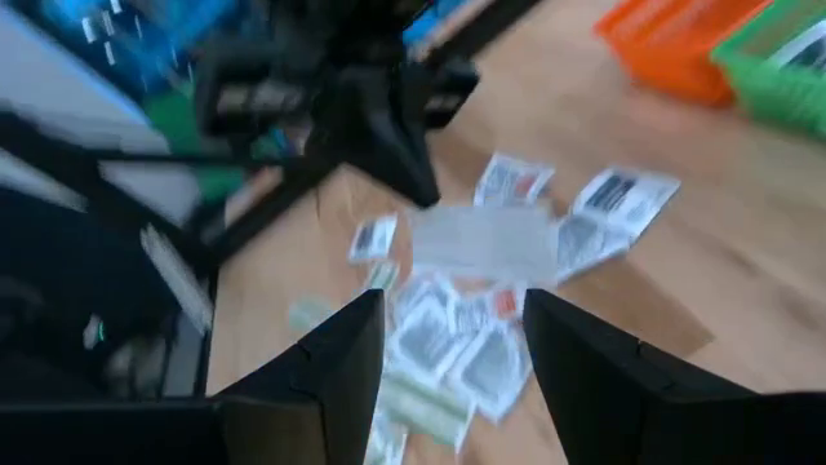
Question: If a rail moved the gripper sideways until it reached the white printed packet near [514, 180], would it carry the gripper left or right in the camera image?
Answer: Right.

Question: If only the right half of the picture were blacked out, would the green basket near [781, 92] be mostly blacked out too?
Answer: Yes.

